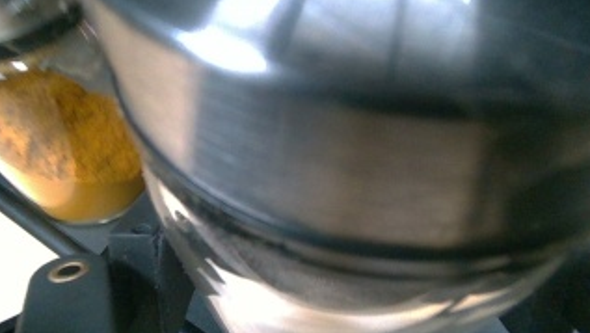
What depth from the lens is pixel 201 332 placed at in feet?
0.490

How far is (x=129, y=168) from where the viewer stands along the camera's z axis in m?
0.163

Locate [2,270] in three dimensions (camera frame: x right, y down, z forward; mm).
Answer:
(-124, 44, 171)

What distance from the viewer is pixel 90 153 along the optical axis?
14.3 cm

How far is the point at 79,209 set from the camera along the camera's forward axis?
6.35 inches

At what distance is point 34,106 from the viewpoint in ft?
0.409

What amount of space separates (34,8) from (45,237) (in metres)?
0.123

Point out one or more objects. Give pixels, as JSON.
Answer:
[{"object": "brushed metal lid", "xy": [343, 164]}]

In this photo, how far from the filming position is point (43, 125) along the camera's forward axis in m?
0.131

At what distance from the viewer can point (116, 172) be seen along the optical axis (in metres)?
0.159

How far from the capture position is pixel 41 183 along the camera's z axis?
0.146 m

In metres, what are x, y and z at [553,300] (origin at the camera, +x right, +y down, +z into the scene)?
(0.048, 0.025, 0.077)
